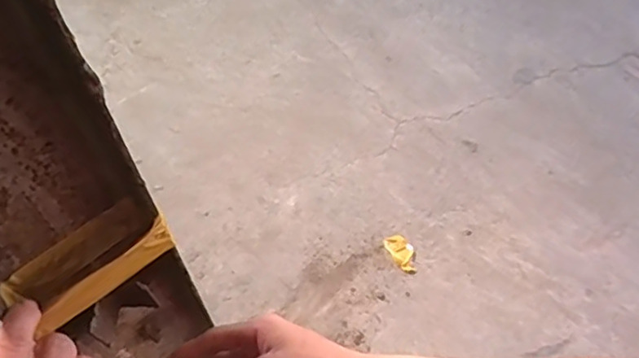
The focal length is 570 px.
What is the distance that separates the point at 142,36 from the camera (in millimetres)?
1981

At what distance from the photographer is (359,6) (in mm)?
2046

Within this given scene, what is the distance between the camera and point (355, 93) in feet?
6.154

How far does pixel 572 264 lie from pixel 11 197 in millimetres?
1539

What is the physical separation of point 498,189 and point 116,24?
4.582ft

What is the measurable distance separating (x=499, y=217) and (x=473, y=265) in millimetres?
175

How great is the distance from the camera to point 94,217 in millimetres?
406

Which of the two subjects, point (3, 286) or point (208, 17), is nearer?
point (3, 286)

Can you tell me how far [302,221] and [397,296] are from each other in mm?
340

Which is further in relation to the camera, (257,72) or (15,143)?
(257,72)

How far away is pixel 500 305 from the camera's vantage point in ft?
5.010

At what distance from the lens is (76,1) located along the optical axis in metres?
2.028

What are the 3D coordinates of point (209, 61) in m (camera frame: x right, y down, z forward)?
(-0.372, -0.397, 1.933)

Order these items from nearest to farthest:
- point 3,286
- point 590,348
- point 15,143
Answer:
1. point 15,143
2. point 3,286
3. point 590,348

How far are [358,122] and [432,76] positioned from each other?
1.005 feet

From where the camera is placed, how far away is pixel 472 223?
165.0cm

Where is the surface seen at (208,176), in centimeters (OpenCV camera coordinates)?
(-33.0, -0.6, 169.8)

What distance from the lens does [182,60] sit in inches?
76.30

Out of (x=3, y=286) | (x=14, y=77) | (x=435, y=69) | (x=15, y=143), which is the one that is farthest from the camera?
(x=435, y=69)

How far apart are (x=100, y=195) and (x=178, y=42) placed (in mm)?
1681

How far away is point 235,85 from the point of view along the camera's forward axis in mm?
1890

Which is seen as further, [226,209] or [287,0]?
[287,0]

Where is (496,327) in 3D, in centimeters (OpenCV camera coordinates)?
(46.2, 38.7, 149.3)
